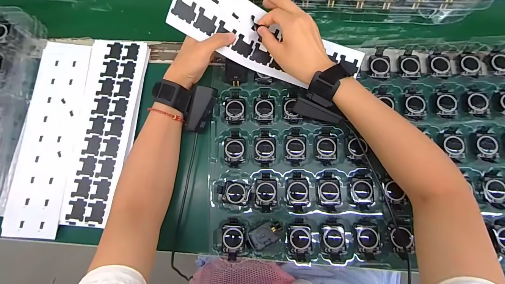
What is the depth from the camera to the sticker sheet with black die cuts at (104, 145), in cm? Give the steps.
Edges: (122, 41), (87, 227)
Real size across the view ≈ 30.1 cm
Size in the image = √((122 − 87)² + (227 − 41)²) = 189 px
Focal length ≈ 250 px
Distance = focal length × real size ÷ size in the image = 250 × 30.1 ÷ 189 = 39.8 cm
